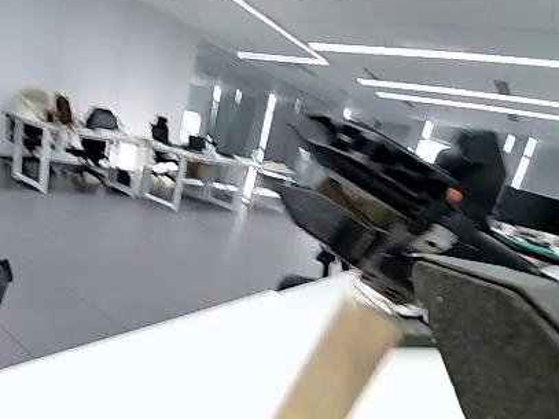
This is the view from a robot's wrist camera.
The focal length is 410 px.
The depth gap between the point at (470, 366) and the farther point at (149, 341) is 42 centimetres.
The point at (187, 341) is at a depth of 53 centimetres.
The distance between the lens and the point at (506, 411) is 7 centimetres.
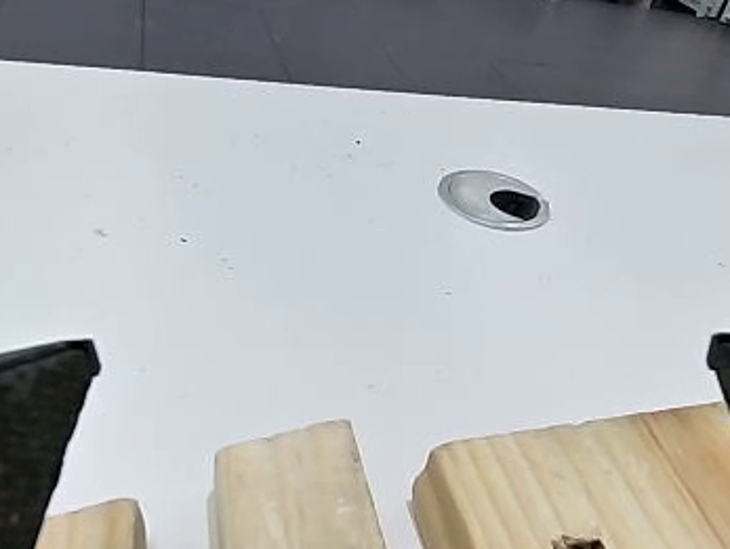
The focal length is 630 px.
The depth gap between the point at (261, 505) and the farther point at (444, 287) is 13 centimetres.
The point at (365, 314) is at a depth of 25 centimetres.
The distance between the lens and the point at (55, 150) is 33 centimetres.
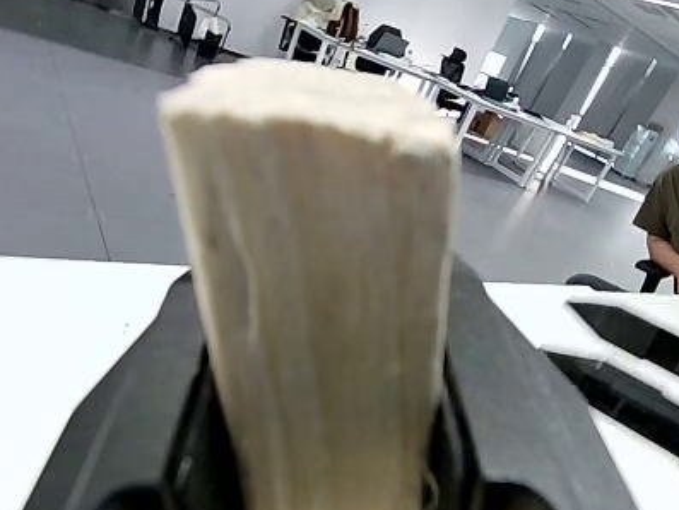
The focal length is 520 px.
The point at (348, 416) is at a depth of 6 centimetres.
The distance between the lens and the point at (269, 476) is 6 centimetres.
